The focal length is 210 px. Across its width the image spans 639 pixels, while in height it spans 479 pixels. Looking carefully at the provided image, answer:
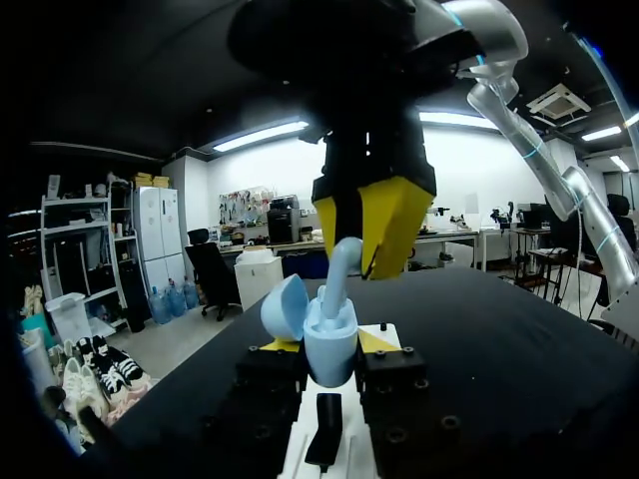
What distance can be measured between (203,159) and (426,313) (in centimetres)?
433.7

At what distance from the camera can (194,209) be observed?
3.00 m

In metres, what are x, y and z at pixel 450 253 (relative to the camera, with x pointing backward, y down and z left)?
(-2.846, 0.040, -1.764)

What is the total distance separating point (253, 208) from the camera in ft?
10.58

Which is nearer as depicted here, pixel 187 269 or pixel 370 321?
pixel 370 321

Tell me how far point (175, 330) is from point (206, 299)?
830mm

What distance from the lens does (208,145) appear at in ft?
9.35

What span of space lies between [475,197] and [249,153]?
11.964 feet

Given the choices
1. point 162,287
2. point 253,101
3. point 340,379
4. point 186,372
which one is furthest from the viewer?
point 253,101

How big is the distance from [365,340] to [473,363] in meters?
0.23

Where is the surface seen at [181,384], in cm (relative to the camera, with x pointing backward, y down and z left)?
(-18.9, 18.5, 21.2)

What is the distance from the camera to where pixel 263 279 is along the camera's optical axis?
214.9 cm

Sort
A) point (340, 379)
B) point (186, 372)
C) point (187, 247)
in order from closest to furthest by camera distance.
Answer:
point (340, 379) < point (186, 372) < point (187, 247)

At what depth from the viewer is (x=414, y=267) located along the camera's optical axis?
2701mm

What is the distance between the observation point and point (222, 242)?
10.117 feet

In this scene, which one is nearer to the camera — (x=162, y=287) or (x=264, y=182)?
(x=162, y=287)

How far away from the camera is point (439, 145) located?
2.73 meters

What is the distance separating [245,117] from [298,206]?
1768mm

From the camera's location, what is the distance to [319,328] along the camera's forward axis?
0.08 m

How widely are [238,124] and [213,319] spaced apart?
9.537 ft

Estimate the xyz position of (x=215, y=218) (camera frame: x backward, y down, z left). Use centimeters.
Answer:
(-336.0, -60.4, 215.6)

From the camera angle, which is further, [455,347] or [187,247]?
[187,247]

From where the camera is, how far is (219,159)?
10.845 ft
